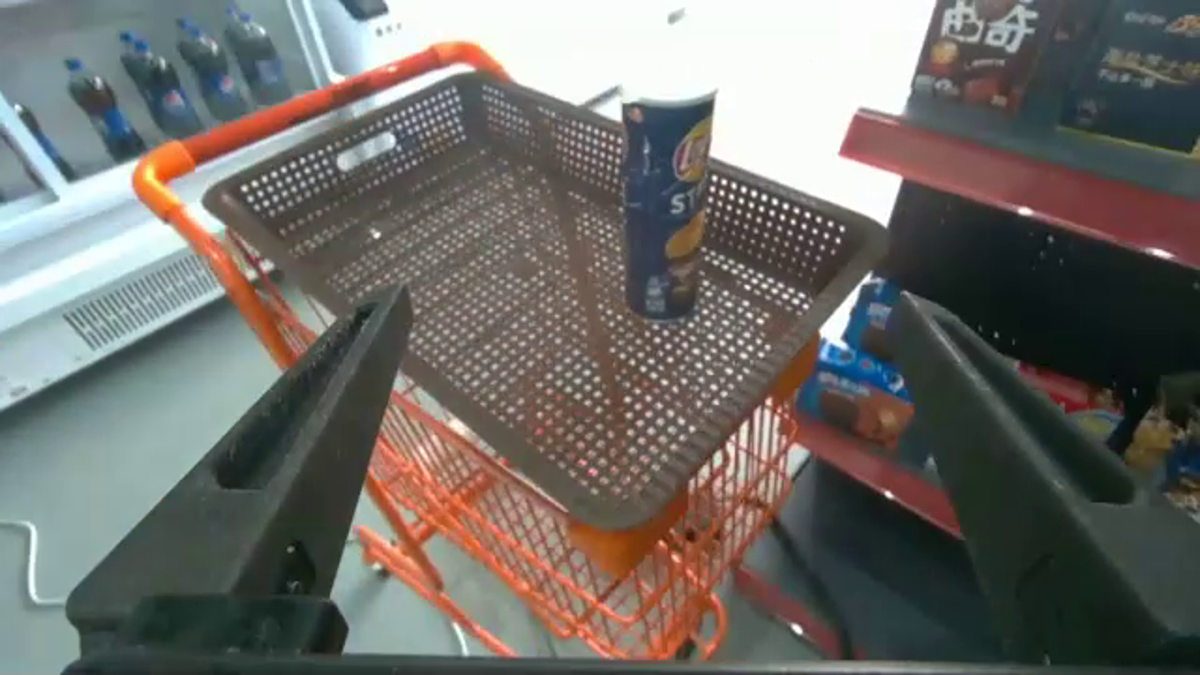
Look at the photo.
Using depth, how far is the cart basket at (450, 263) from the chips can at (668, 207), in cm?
25.5
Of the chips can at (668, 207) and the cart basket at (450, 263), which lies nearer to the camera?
chips can
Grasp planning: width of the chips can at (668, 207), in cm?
6.1
